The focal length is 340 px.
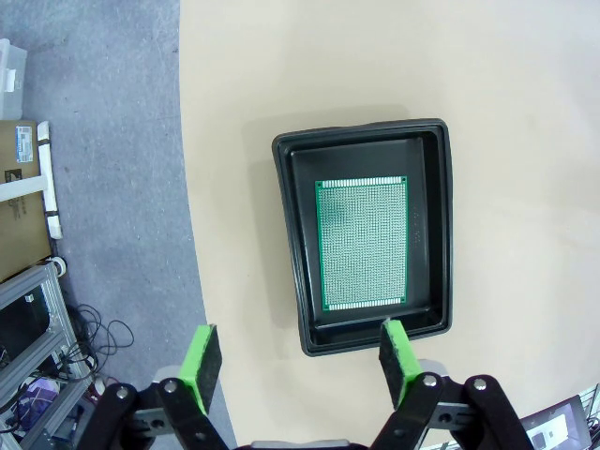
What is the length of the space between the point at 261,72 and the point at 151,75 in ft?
3.250

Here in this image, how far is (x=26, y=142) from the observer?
947 millimetres

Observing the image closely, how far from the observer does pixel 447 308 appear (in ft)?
0.920

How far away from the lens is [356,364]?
0.326m

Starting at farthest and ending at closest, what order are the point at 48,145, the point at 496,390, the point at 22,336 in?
1. the point at 48,145
2. the point at 22,336
3. the point at 496,390

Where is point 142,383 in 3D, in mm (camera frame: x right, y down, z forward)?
(-748, 729, 1361)

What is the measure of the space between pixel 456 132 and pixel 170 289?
119.2 cm

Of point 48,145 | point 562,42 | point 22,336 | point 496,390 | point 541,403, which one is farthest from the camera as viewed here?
point 48,145

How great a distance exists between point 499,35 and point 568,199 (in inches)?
7.47

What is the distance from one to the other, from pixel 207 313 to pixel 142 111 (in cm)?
100.3

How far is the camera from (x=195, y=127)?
0.872 ft

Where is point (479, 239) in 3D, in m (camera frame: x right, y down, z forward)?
(0.173, 0.010, 0.296)

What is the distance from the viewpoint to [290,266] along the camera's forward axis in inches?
11.72

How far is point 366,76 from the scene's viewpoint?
0.848ft

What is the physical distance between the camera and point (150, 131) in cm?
106.8

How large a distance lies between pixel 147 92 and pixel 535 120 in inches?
45.08

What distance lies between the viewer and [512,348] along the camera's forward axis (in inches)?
13.03

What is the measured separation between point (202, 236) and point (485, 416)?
257 millimetres

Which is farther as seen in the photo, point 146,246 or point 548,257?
point 146,246

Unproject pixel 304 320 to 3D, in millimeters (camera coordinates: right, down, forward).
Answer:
(3, 76, 276)

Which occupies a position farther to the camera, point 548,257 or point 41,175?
point 41,175

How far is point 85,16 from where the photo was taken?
932 millimetres

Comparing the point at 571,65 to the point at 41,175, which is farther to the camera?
the point at 41,175
